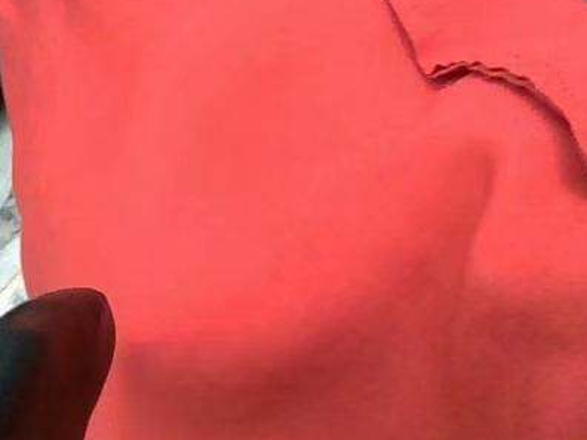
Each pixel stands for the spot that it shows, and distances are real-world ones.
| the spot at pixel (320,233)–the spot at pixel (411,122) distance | 2.2 centimeters |
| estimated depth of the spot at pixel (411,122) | 9.6 centimeters |
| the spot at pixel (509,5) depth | 11.2 centimeters |
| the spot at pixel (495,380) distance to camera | 8.0 centimeters |
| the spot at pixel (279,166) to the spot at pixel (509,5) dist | 5.0 centimeters |
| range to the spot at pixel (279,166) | 10.7 centimeters |
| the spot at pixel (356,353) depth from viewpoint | 9.2 centimeters |
